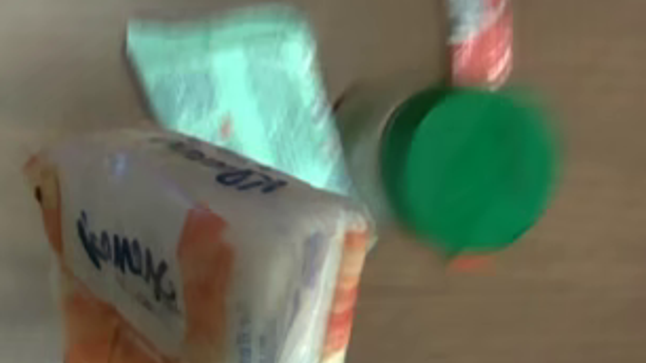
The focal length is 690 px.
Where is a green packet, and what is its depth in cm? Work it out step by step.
Position in the image: (226, 68)
Endpoints: (157, 118), (324, 97)
Apparent size = sqrt((324 - 157)**2 + (118 - 97)**2) = 168 px
Physical size ~ 7.2 cm
Distance = focal length * physical size / apparent size = 690 * 7.2 / 168 = 29.6 cm
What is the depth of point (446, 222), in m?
0.255
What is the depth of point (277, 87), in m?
0.284
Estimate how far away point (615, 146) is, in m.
0.375
